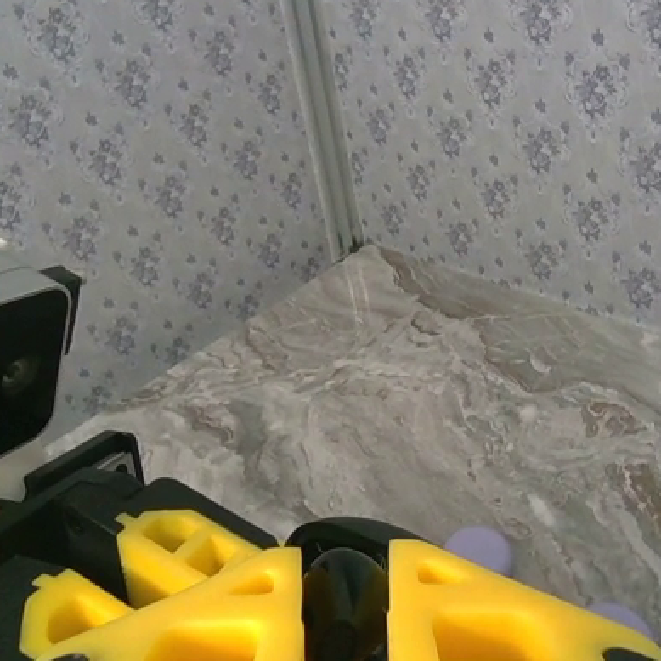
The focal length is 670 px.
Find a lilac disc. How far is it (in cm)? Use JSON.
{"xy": [480, 544], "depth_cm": 47.7}
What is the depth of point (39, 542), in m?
0.159
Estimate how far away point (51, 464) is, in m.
0.184
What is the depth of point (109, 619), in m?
0.133
